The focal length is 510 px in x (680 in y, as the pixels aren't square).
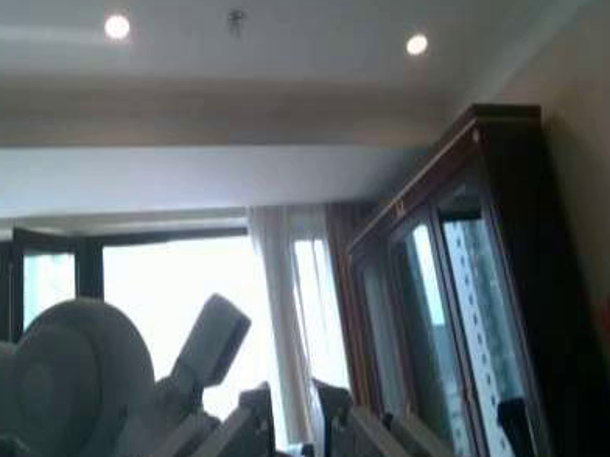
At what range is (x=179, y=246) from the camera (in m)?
3.928

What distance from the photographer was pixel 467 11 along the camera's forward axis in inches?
109.29

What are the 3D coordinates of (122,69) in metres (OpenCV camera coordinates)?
(-0.952, -0.622, 2.563)

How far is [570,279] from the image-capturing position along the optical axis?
2502 millimetres

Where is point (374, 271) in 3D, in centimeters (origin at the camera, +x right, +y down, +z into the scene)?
(47.6, 22.5, 362.7)

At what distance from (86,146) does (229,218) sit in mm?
1539

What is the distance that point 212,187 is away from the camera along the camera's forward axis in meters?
3.349

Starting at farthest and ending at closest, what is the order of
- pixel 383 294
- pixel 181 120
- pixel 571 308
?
1. pixel 383 294
2. pixel 181 120
3. pixel 571 308

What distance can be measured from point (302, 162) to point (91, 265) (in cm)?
171.7

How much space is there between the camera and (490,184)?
2498mm

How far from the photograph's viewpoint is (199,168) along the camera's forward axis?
309.6 cm

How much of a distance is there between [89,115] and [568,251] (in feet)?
8.183

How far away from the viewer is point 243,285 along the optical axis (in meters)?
3.984

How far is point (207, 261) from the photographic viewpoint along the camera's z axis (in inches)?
156.12

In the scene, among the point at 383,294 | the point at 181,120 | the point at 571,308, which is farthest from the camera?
the point at 383,294

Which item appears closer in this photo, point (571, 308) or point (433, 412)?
point (571, 308)

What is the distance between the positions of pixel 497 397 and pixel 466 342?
26.4 cm

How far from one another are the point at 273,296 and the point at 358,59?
151.9 cm

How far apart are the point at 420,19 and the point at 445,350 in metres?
1.353

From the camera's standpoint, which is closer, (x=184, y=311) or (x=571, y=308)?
(x=571, y=308)

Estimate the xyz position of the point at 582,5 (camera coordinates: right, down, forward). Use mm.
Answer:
(1307, -793, 2534)

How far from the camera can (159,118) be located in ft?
9.187

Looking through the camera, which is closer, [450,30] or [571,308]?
[571,308]
